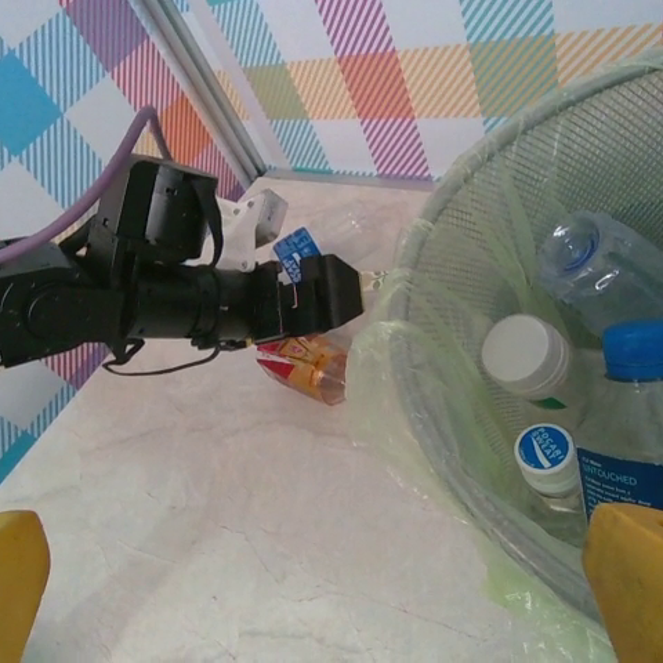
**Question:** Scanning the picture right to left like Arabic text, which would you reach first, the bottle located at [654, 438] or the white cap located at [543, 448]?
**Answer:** the bottle

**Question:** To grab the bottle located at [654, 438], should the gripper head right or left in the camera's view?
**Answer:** right

